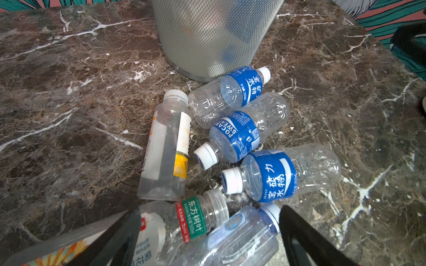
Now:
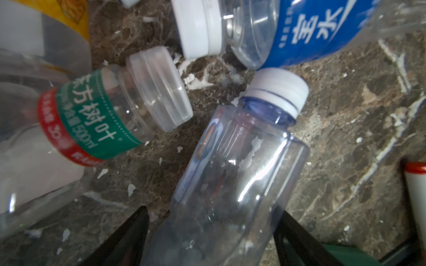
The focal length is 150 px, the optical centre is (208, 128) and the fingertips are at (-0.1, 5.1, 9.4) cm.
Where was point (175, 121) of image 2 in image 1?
[223, 221]
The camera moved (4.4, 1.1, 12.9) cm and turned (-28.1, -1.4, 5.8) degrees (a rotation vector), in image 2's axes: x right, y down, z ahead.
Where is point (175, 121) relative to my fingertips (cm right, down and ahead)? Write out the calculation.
Match in image 1: (223, 221)
Lens distortion: small
With the camera's turn undone = (223, 221) rotated by (28.1, 1.4, -5.8) degrees = (229, 136)
Shift in x = 229 - 175 = 54 px
Pixels from centre = 229 - 208 = 21 px
Depth = (focal length · move right - pixels from centre · move ahead) / shift = (150 · 4.4 - 21 · 12.9) / 54 = (660 - 270.9) / 54 = 389.1 / 54 = 7.2 cm
Right of the camera = (x - centre x) · depth / focal length = (175 - 208) · 7.2 / 150 = -1.6 cm
Down from the camera = (y - centre y) · depth / focal length = (121 - 128) · 7.2 / 150 = -0.3 cm
From the fingertips = (right, down, depth) - fingertips = (-1.6, -0.3, 7.2) - (-0.1, 5.1, 9.4) = (-1.5, -5.4, -2.2) cm
Between the fingers? no
